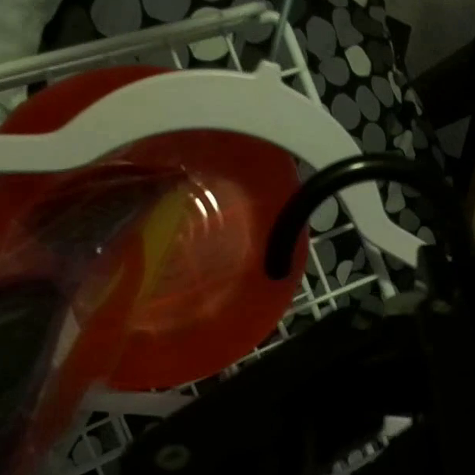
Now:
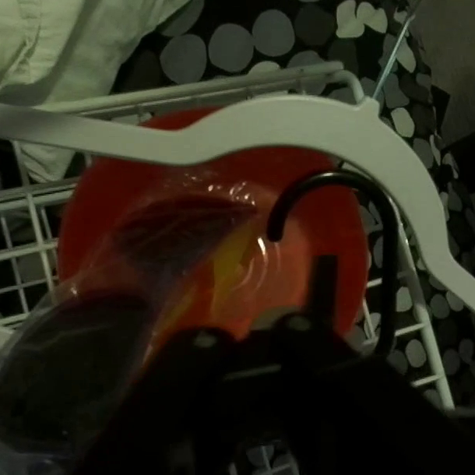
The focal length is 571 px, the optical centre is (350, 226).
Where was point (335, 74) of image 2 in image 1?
[260, 16]
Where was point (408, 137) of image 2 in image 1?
[364, 77]
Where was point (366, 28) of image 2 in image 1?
out of view
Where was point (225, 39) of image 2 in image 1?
out of view
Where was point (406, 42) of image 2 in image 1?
out of view
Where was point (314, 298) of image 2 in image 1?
on the gripper
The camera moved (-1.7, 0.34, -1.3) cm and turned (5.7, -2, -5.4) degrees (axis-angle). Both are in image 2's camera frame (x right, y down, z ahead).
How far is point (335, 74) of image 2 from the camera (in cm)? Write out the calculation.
Same point in image 1: (260, 16)
Lens distortion: small
Corrected for the turn = (260, 16) rotated by (-5.7, 2, 5.4) degrees = (300, 73)
Disparity in x = 300 - 335 = -35 px
Pixels from centre = 300 - 350 = -50 px
Depth = (focal length * move right - pixels from centre * move ahead) / disparity = (571 * (-1.7) - (-50) * (-1.3)) / (-35) = (-970.7 - 65) / (-35) = -1035.7 / (-35) = 29.6 cm
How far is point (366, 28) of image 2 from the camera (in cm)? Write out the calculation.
Same point in image 1: out of view, so can't triangulate
Estimated depth ≈ 71.7 cm
